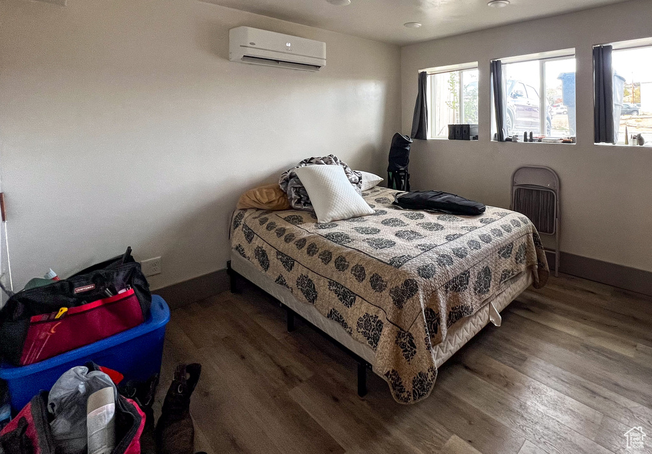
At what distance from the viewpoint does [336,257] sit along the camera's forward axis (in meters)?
2.12

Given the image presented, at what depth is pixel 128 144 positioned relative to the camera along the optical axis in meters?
2.57

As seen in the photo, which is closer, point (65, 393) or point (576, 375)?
point (65, 393)

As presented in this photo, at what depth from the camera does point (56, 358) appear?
172 cm

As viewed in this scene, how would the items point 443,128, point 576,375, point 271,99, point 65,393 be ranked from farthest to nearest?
1. point 443,128
2. point 271,99
3. point 576,375
4. point 65,393

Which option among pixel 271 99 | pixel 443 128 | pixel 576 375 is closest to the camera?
pixel 576 375

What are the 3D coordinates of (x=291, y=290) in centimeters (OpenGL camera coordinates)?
(-21, -39, -234)

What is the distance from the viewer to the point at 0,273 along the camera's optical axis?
80.0 inches

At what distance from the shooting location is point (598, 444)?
1.61m

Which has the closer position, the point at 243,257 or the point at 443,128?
the point at 243,257

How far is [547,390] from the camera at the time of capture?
1941 mm

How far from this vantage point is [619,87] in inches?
119

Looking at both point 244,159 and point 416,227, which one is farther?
point 244,159

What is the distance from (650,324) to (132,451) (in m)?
3.03

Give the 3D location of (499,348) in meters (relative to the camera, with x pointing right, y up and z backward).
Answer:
(1.04, -0.73, -2.31)

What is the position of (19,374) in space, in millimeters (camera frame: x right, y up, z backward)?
(-1291, -623, -1629)

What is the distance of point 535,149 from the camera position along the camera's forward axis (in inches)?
135

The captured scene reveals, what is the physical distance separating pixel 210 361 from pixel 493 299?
170 cm

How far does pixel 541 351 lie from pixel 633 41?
2.38 metres

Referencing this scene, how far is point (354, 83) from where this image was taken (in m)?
3.86

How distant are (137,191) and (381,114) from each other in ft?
8.61

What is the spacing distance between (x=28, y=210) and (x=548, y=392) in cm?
301

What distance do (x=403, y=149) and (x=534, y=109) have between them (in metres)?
1.23
